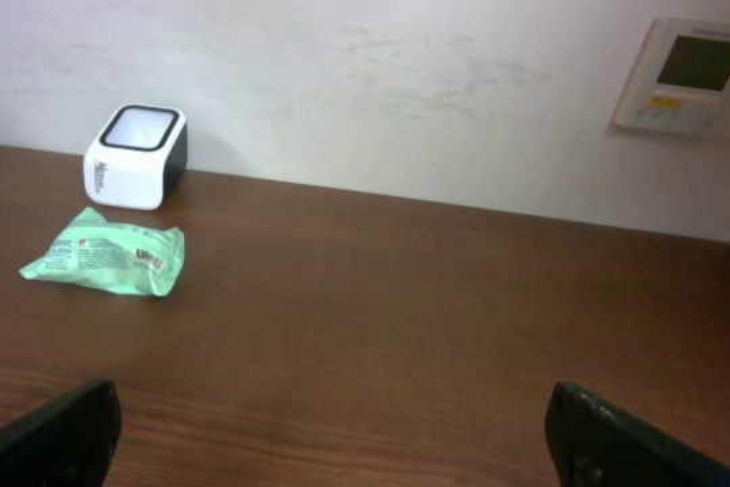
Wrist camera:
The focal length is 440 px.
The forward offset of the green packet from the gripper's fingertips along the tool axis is 242 mm.
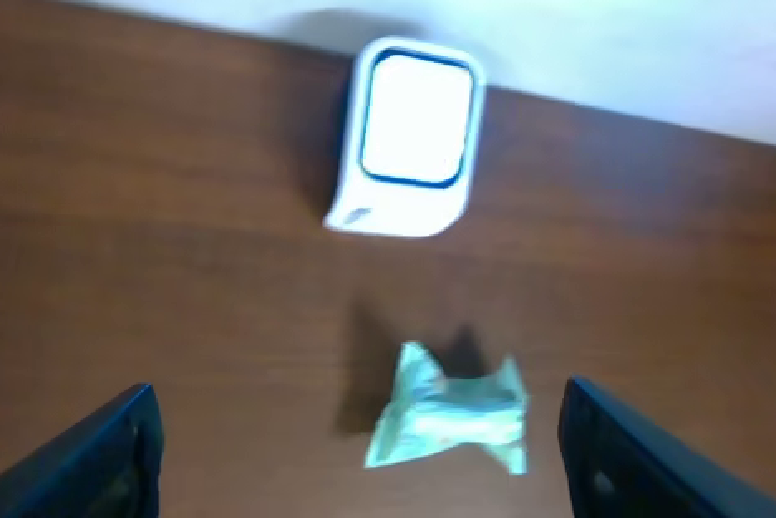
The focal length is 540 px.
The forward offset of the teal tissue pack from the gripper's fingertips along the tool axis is 189 mm.
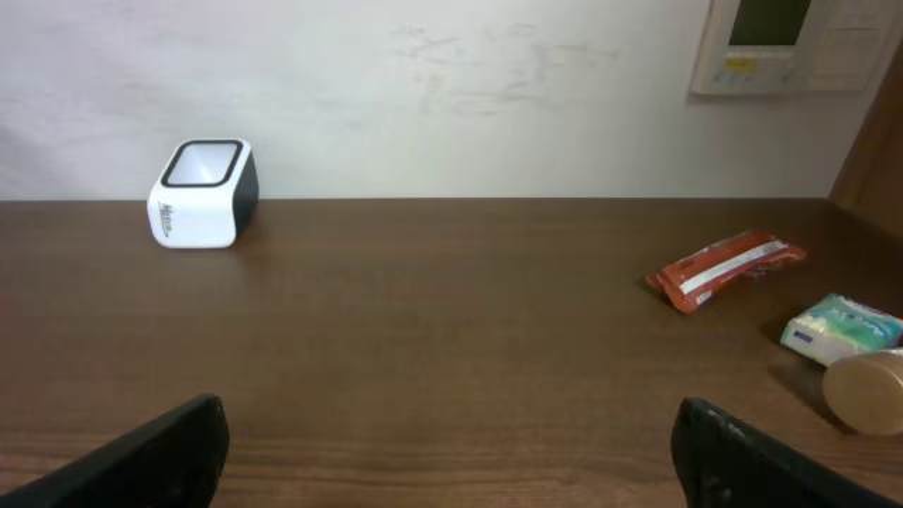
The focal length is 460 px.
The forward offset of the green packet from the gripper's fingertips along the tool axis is 215 mm.
